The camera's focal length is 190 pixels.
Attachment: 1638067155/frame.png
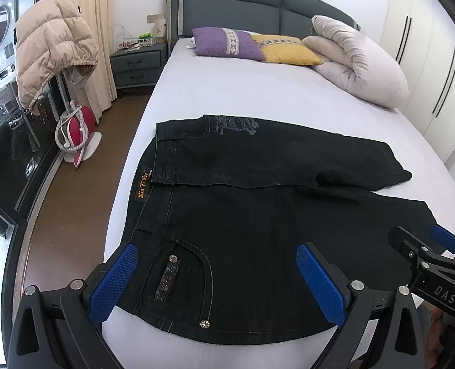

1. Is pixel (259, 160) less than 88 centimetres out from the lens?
Yes.
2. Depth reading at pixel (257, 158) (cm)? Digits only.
38.7
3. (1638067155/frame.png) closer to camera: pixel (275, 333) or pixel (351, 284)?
pixel (351, 284)
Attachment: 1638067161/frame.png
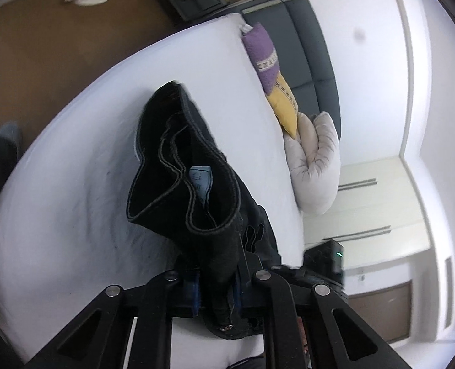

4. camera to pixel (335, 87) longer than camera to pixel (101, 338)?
Yes.
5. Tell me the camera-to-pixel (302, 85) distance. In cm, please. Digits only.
179.1
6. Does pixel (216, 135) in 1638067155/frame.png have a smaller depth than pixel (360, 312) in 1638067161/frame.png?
Yes.
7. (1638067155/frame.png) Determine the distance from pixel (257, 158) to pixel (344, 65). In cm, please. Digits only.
122.8
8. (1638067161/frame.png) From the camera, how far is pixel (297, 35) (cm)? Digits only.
133.2
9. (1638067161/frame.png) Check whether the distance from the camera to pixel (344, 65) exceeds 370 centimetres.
No.
